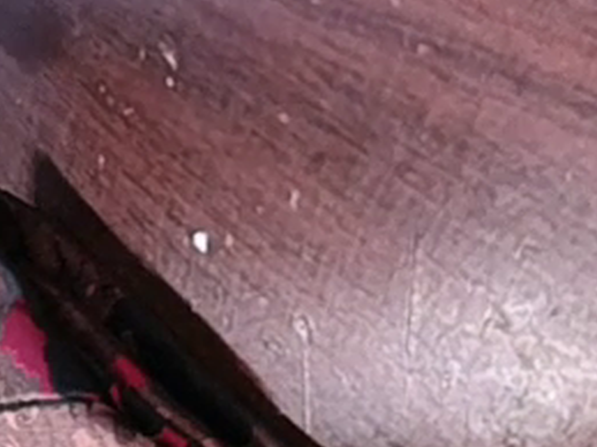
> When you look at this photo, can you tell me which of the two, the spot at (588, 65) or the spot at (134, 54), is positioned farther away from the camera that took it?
The spot at (134, 54).
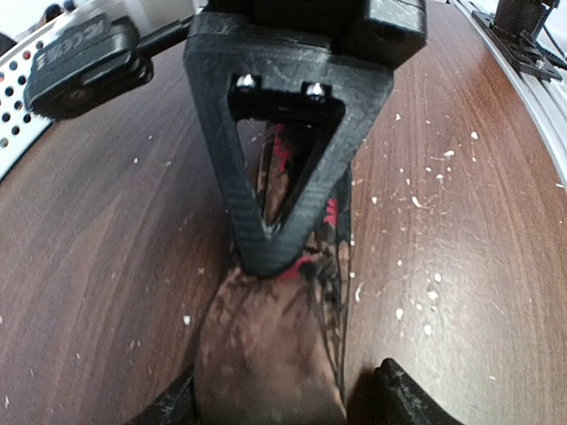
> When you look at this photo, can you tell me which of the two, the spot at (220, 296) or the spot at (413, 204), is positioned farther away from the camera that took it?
The spot at (413, 204).
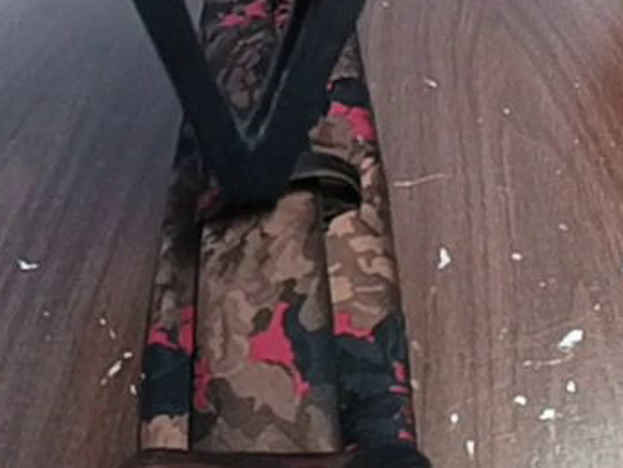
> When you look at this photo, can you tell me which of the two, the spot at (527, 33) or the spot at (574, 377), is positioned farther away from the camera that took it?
The spot at (527, 33).
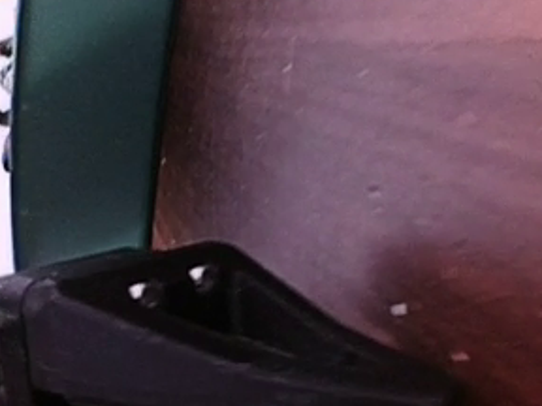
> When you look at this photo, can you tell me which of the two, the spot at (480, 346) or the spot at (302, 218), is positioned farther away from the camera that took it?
The spot at (302, 218).
